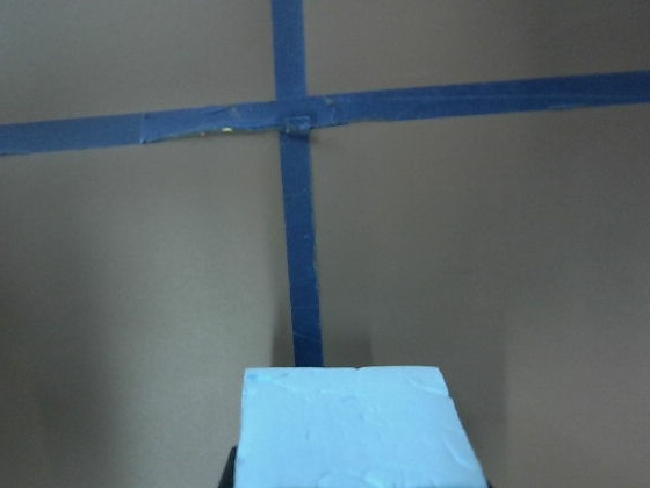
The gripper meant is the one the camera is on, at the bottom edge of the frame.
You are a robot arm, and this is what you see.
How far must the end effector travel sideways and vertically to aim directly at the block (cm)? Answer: right by 0.0 cm, then up by 1.7 cm
